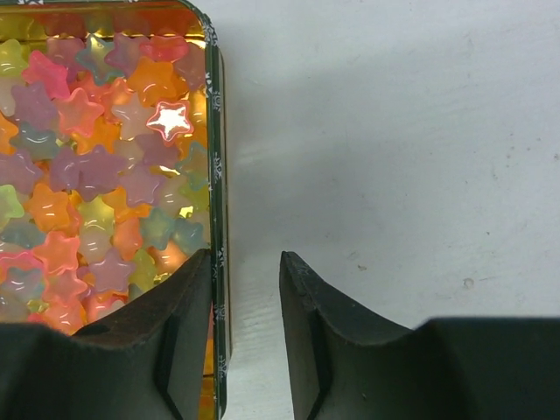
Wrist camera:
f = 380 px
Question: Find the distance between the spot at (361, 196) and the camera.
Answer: Estimated at 7.5 inches.

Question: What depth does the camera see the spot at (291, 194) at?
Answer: Roughly 7.4 inches from the viewpoint.

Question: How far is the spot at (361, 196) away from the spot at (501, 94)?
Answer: roughly 3.2 inches

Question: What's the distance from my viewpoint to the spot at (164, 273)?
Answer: I'd estimate 7.0 inches.

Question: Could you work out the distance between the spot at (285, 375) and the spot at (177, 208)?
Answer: ~4.2 inches

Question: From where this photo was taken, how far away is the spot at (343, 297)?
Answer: Its depth is about 3.8 inches.

